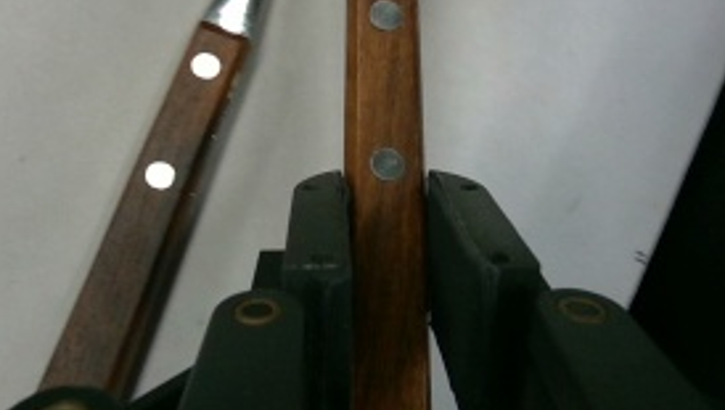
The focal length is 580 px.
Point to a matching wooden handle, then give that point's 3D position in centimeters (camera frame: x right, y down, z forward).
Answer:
[175, 167], at (-4.1, -0.8, 12.4)

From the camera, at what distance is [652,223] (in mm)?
145

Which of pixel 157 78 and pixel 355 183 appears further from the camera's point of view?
pixel 157 78

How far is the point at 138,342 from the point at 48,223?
1.41 inches

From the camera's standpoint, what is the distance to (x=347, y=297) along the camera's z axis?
0.07m

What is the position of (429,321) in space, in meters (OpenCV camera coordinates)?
(0.010, 0.018, 0.089)

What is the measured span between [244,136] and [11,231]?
57mm

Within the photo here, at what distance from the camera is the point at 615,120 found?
5.79 inches

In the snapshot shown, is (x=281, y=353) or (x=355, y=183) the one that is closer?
(x=281, y=353)

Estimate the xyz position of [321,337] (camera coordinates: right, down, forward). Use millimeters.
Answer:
(-5, 16, 71)

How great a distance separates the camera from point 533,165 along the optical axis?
0.471 ft

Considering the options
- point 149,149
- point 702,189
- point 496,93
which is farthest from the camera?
point 702,189

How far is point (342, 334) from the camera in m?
0.07

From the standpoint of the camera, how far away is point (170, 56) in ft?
0.45

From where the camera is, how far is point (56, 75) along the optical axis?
0.437ft

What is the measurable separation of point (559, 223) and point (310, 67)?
2.83 inches

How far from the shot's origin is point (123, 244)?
121mm

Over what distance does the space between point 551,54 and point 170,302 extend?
11.2 cm
